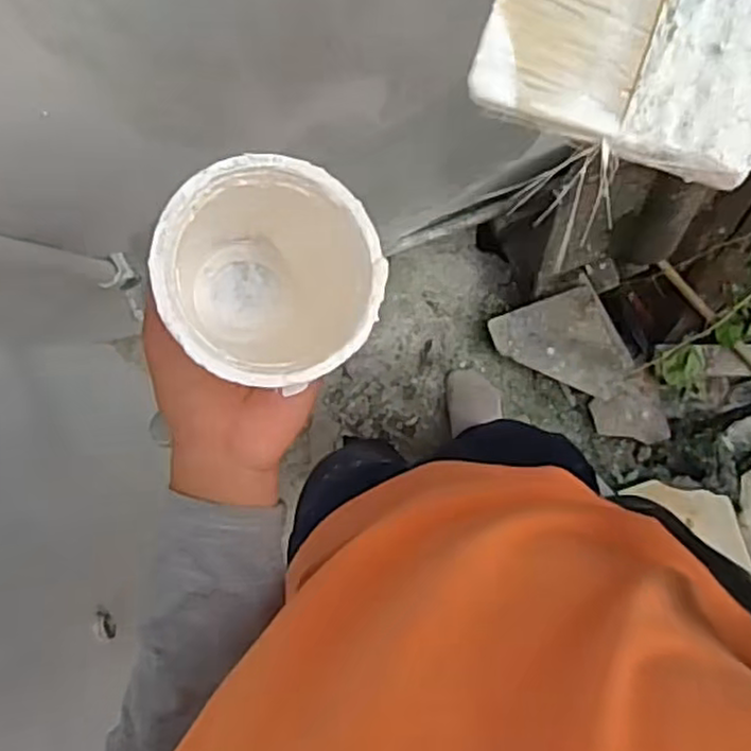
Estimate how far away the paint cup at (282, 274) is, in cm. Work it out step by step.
Opposite edges: (282, 155), (284, 396)
Actual span ≈ 11.1 cm
Span in pixels = √((284 − 282)² + (396 − 155)²) = 241 px
Focal length ≈ 740 px
Distance from the camera = focal length × actual span / span in pixels = 740 × 11.1 / 241 = 34.1 cm
